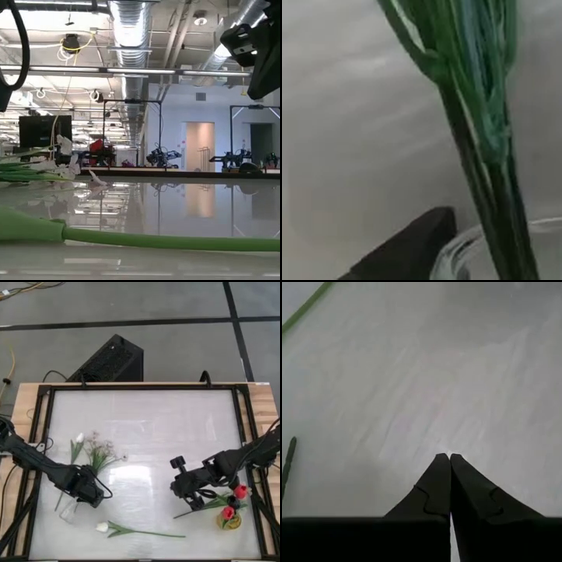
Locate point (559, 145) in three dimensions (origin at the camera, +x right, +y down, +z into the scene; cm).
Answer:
(3.2, 0.1, 11.2)

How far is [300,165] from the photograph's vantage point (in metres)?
0.12

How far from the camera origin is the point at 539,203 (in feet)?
0.38

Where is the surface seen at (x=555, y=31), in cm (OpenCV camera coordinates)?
(2.9, -2.4, 10.6)

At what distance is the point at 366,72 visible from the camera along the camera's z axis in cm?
11.3

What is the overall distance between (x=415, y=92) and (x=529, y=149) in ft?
0.10

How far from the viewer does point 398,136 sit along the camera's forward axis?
0.380 feet

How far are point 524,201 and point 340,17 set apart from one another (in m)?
0.06

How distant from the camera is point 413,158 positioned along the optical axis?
0.12 m

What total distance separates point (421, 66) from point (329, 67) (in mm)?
22

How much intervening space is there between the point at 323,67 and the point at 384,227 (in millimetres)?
40

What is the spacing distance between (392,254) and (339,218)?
0.133ft

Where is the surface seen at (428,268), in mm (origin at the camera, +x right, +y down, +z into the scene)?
(1, 22, 85)

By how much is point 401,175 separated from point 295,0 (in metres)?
0.04

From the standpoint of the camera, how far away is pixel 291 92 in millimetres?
116

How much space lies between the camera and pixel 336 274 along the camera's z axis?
0.415 feet

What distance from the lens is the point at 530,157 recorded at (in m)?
0.11

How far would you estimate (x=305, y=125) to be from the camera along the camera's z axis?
0.12 metres
